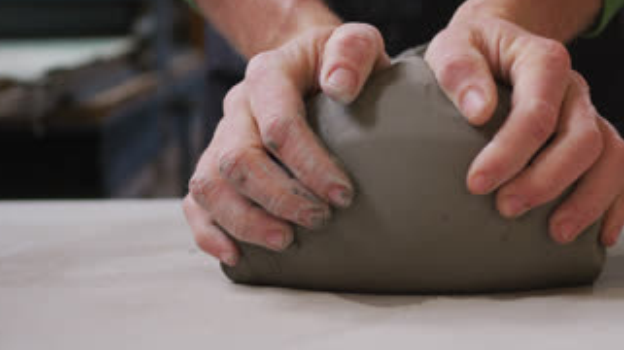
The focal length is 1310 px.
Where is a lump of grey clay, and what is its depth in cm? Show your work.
Position in the image: (418, 207)
Edge pixels: (310, 121), (601, 257)
Span in the image = sqrt((601 - 310)^2 + (257 - 121)^2) = 321 px
Real span ≈ 18.5 cm
Depth = focal length * real span / span in the image = 1310 * 18.5 / 321 = 75.5 cm
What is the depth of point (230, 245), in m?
0.77
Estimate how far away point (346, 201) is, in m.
0.74
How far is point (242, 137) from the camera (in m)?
0.75
